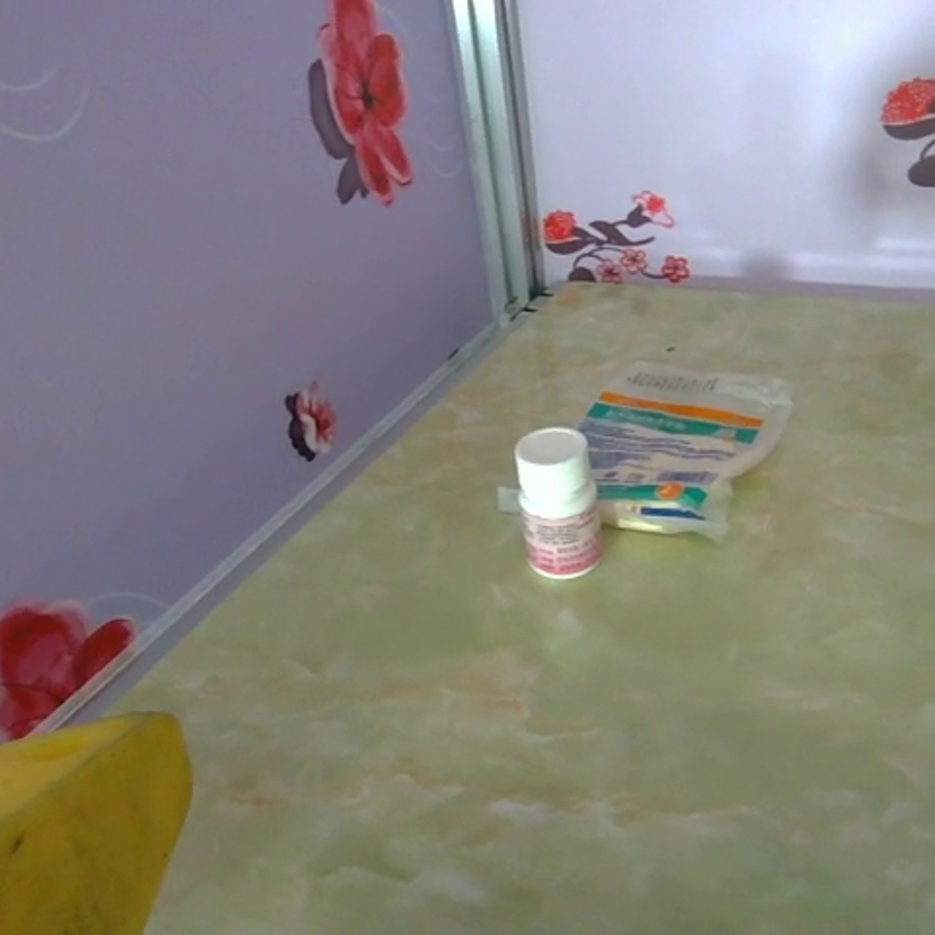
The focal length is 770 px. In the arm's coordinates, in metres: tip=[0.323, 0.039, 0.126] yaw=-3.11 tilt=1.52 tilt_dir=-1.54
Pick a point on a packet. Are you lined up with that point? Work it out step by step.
Packet: at (676, 443)
Going straight down, the gripper lands: below the image
Offset right in the image ≈ 0.041 m
Offset up in the image ≈ 0.231 m
Image right, in the arm's axes = (cos(yaw), sin(yaw)) = (cos(-3.11), sin(-3.11)) = (-1.000, -0.032)
Image up, in the arm's axes = (-sin(yaw), cos(yaw)) = (0.032, -1.000)
Move = offset right × image right + offset up × image up = 0.041 × (-1.000, -0.032) + 0.231 × (0.032, -1.000) = (-0.034, -0.232) m
New position = tip + move = (0.323, 0.039) + (-0.034, -0.232) = (0.289, -0.193) m
Distance to move = √((-0.034)² + (-0.232)²) = 0.234 m
Lined up (within 0.02 m)? 0.234 ≥ 0.02, so no
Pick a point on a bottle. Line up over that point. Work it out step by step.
Bottle: at (561, 505)
Going straight down, the gripper lands: below the image
Offset right in the image ≈ -0.008 m
Offset up in the image ≈ 0.154 m
Image right, in the arm's axes = (cos(yaw), sin(yaw)) = (cos(-3.11), sin(-3.11)) = (-1.000, -0.032)
Image up, in the arm's axes = (-sin(yaw), cos(yaw)) = (0.032, -1.000)
Move = offset right × image right + offset up × image up = -0.008 × (-1.000, -0.032) + 0.154 × (0.032, -1.000) = (0.013, -0.154) m
New position = tip + move = (0.323, 0.039) + (0.013, -0.154) = (0.336, -0.115) m
Distance to move = √(0.013² + (-0.154)²) = 0.155 m
Lined up before the move (within 0.02 m)? 0.155 ≥ 0.02, so no
